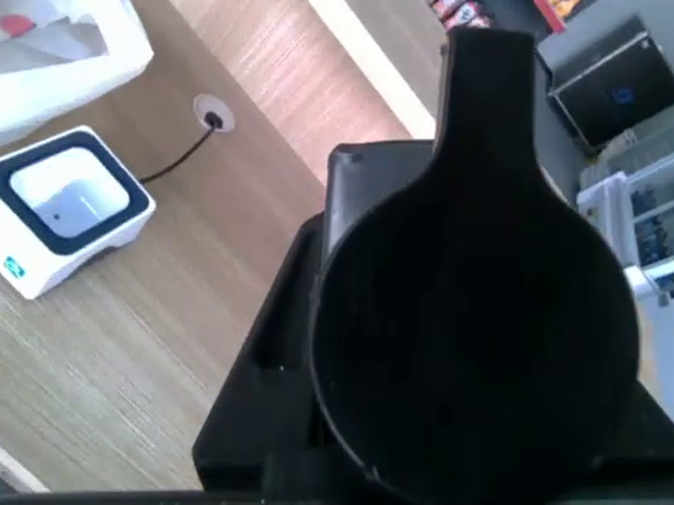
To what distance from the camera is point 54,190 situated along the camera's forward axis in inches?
14.31

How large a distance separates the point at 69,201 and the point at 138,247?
9.3cm

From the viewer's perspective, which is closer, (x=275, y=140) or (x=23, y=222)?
(x=23, y=222)

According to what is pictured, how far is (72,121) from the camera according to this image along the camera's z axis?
0.452 m

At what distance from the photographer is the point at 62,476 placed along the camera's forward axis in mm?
346

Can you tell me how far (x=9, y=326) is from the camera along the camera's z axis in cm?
36.1

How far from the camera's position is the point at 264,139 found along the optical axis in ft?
2.071

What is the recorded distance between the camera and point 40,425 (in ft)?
1.146

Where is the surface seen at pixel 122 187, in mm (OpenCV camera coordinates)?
(-179, -55, 398)

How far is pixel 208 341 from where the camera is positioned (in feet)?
1.522

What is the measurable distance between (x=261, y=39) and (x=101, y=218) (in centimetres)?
32.5

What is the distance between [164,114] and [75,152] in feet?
0.559

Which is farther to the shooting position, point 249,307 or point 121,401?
point 249,307

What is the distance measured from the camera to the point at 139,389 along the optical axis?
404 mm

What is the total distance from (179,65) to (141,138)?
0.434ft

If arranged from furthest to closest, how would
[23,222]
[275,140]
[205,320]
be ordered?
[275,140] > [205,320] > [23,222]

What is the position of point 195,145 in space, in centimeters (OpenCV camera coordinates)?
(-16.3, -12.5, 54.5)

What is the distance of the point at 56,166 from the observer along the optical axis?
0.370 m

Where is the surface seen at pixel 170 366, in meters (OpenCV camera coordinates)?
(-0.151, 0.105, 0.430)

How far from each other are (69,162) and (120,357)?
16.6 cm

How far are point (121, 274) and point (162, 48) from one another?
0.981ft

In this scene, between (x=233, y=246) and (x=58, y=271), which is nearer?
(x=58, y=271)

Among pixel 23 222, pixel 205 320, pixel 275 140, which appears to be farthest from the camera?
pixel 275 140
